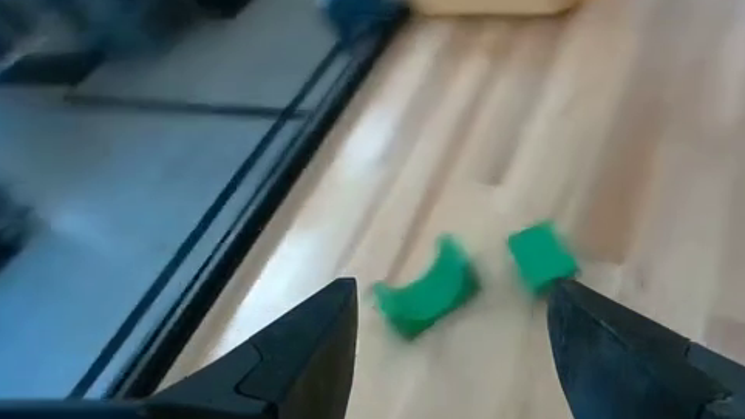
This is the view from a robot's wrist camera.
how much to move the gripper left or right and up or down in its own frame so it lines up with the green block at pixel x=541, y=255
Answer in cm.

6.1 to the right, 6.1 down

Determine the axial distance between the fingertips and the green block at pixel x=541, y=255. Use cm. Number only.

16.1

